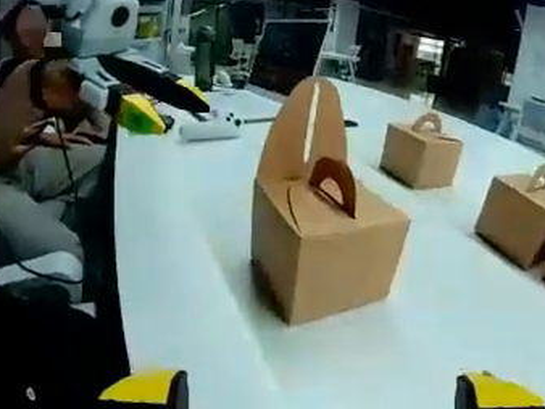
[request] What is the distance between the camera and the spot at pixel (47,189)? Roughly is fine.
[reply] 90 centimetres.
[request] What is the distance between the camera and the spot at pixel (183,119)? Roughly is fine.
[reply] 80 centimetres.
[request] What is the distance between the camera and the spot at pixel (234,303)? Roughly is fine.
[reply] 27 centimetres.
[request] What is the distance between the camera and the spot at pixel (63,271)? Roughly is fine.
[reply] 48 centimetres.
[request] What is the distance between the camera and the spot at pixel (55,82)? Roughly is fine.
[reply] 29 centimetres.
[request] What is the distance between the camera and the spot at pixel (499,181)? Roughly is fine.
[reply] 35 centimetres.
